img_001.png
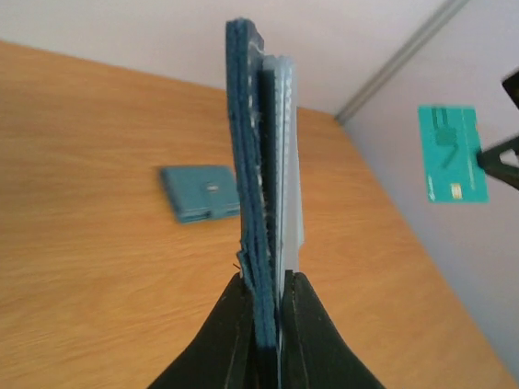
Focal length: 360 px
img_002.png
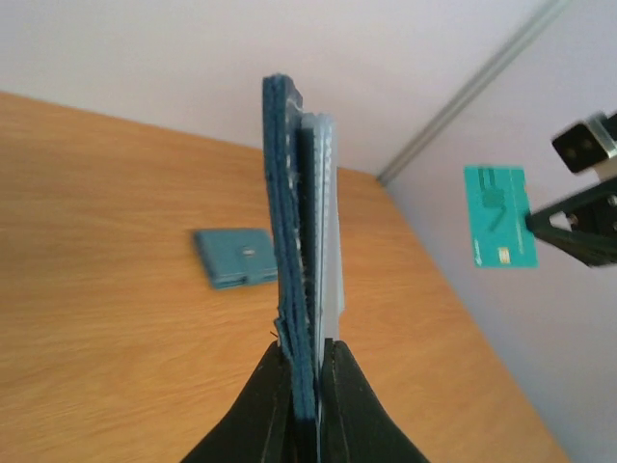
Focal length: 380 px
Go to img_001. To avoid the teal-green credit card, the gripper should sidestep left.
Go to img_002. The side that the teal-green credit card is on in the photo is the right.
